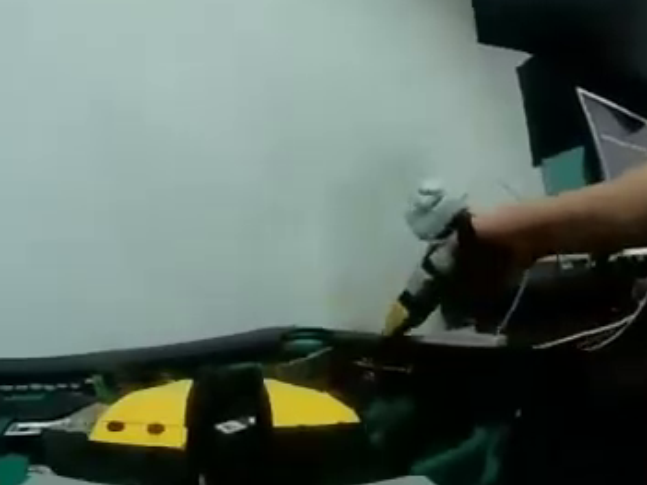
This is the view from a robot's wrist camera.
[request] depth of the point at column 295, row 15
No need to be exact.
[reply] Around 95 centimetres.
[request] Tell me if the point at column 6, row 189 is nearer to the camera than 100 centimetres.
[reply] Yes.
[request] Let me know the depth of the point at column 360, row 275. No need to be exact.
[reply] Around 103 centimetres.
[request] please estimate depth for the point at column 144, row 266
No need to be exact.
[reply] Around 63 centimetres.
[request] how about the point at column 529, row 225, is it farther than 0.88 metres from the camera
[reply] No.
